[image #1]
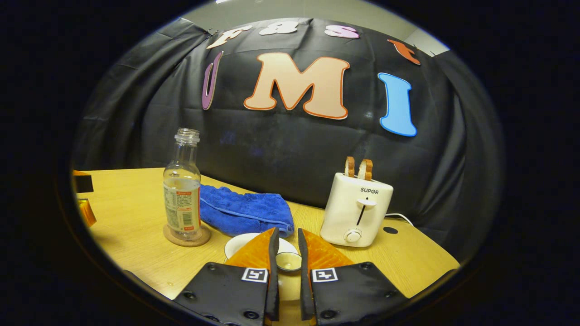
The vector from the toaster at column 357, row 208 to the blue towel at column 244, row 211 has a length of 9.6 in.
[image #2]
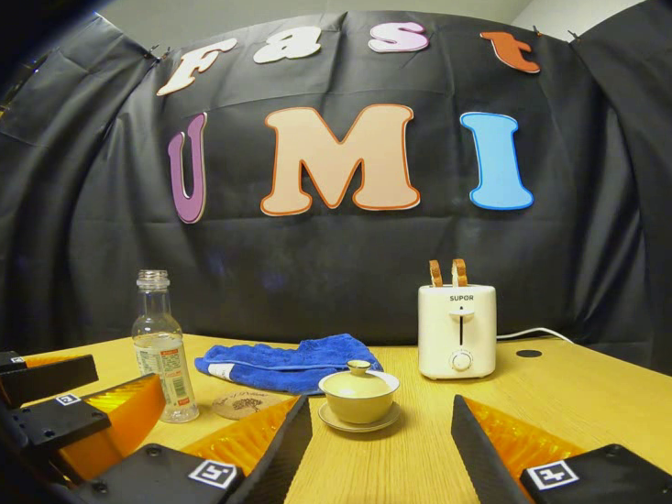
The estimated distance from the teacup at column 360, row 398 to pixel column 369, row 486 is 4.2 in.
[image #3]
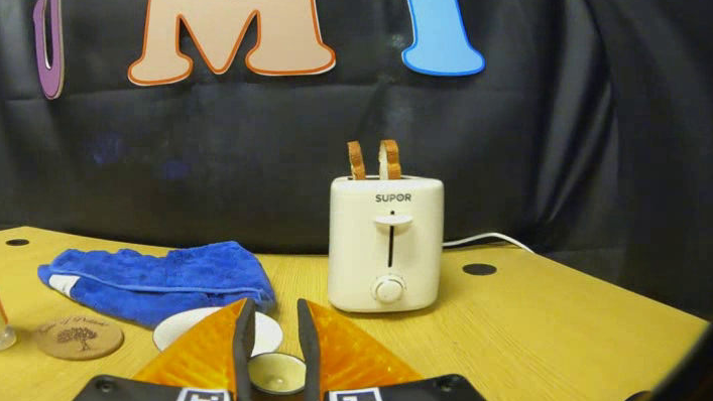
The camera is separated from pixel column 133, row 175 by 20.0 in.
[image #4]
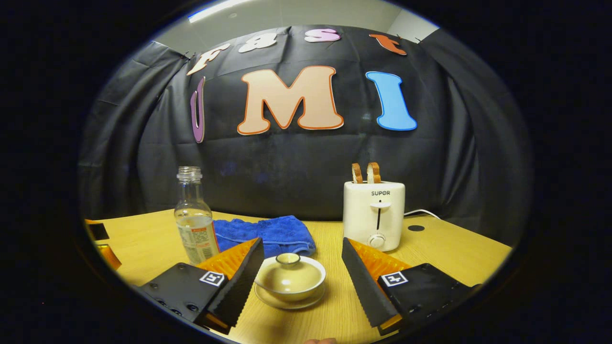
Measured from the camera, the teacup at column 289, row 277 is 5.4 in away.
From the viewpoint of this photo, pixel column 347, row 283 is 7.3 in away.
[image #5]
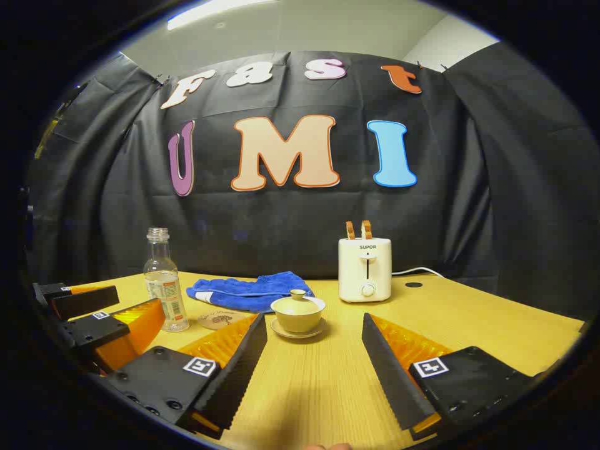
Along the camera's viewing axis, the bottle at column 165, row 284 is 10.3 in out.
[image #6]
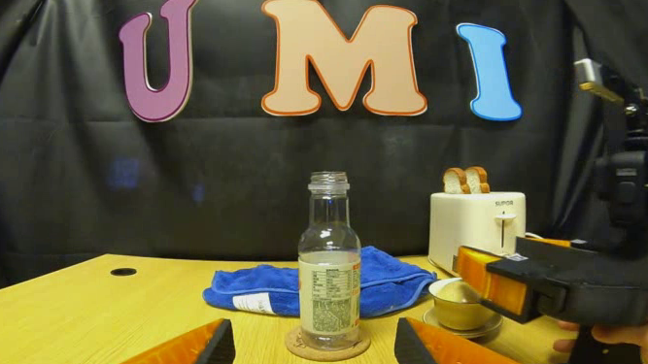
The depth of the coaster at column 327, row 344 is 10.9 in.
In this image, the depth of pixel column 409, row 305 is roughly 14.9 in.
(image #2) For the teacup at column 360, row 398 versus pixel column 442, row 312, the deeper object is pixel column 442, row 312.
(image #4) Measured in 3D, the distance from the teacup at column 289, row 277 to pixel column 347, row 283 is 4.7 in.
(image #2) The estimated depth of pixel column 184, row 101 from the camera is 31.8 in.
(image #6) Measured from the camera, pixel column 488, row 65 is 24.4 in away.
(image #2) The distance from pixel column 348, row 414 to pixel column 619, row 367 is 18.6 in.
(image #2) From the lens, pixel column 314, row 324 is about 28.3 in away.
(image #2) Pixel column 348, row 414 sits 10.6 in from the camera.
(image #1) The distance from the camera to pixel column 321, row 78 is 17.4 in.
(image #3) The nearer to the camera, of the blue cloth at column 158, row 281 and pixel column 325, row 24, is the blue cloth at column 158, row 281.
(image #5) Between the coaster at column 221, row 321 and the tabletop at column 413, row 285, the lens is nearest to the coaster.
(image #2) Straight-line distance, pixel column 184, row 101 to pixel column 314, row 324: 37.9 in.
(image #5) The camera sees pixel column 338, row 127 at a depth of 26.0 in.
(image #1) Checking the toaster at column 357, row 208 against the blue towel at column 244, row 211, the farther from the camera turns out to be the blue towel.
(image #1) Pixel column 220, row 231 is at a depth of 9.8 in.
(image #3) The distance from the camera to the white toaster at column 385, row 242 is 13.3 in.
